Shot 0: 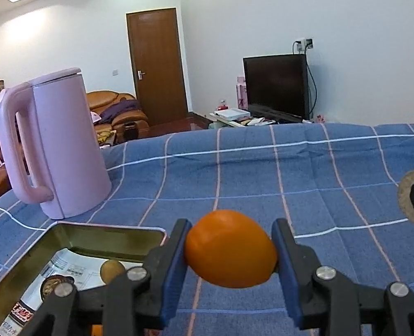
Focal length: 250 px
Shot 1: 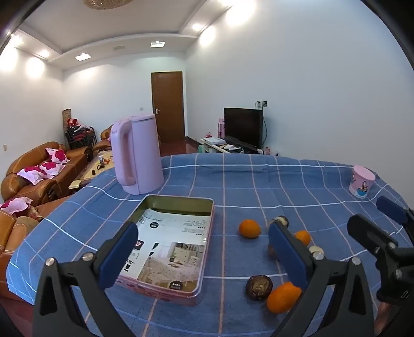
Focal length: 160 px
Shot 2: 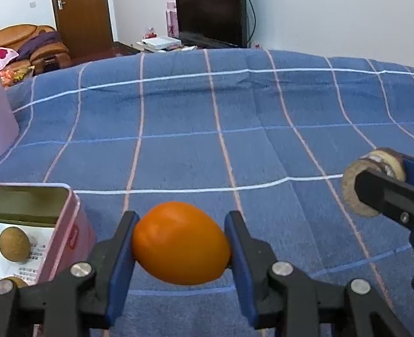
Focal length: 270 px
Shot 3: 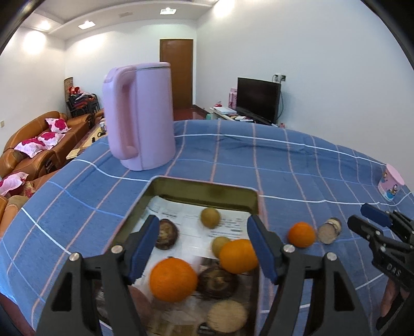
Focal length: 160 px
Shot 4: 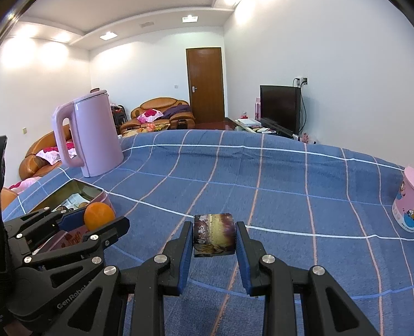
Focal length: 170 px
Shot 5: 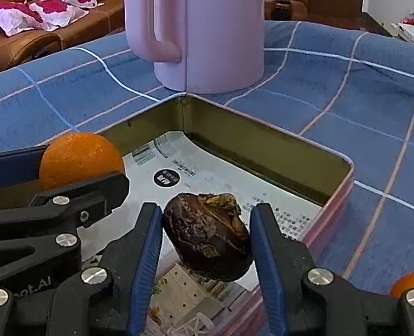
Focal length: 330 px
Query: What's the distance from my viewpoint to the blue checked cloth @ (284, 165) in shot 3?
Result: About 33 centimetres from the camera.
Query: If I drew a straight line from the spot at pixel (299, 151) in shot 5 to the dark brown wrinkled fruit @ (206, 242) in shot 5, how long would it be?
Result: approx 12 centimetres
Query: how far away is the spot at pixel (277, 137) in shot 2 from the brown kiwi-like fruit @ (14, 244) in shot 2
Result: My estimate is 27 centimetres.
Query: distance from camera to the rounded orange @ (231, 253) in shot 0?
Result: Estimated at 9 centimetres.
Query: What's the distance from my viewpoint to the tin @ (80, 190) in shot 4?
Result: Roughly 29 centimetres from the viewpoint.
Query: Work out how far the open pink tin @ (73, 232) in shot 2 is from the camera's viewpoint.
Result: Its depth is about 15 centimetres.
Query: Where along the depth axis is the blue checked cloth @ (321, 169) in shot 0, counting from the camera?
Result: The camera is 35 centimetres from the blue checked cloth @ (321, 169) in shot 0.
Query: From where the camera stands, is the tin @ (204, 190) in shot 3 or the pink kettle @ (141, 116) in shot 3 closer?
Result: The nearer one is the tin.
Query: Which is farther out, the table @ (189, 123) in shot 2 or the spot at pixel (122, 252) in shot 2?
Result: The table @ (189, 123) in shot 2 lies farther out.
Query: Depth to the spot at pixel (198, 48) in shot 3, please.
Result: The depth is 310 centimetres.
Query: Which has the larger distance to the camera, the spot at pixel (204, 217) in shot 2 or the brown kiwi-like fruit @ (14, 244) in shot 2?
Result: The brown kiwi-like fruit @ (14, 244) in shot 2 lies farther out.
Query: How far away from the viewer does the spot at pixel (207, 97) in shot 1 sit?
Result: Roughly 293 centimetres from the viewpoint.
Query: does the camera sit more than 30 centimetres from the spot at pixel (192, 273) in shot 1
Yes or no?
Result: No
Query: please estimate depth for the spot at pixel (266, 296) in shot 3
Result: About 12 centimetres.
